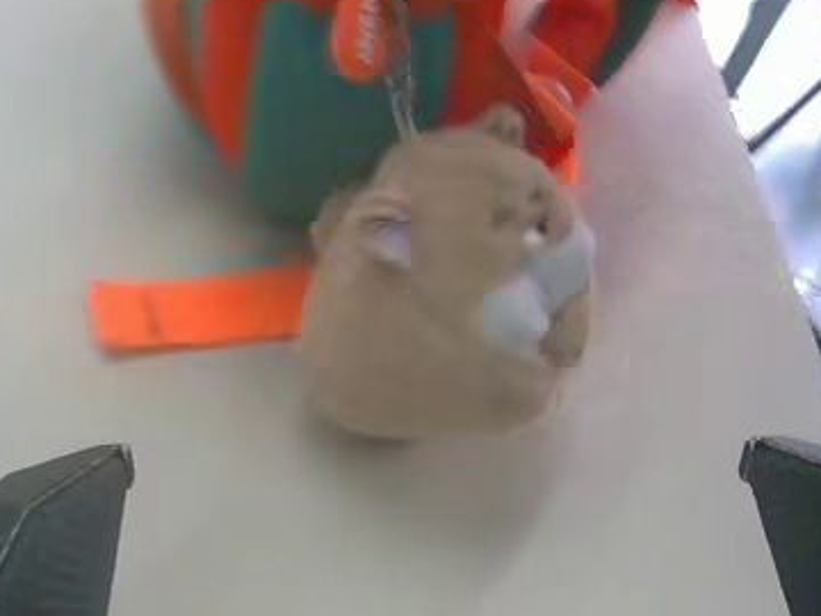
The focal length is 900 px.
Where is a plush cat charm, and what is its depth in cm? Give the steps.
Pixel: (445, 313)
Endpoints: (315, 272), (591, 272)
Size in pixels = 591 − 315 = 276 px
Real size ≈ 6.6 cm
Depth = focal length × real size / size in pixels = 900 × 6.6 / 276 = 21.5 cm
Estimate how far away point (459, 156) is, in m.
0.21
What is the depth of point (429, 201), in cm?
20.8
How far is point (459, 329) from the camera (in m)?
0.21
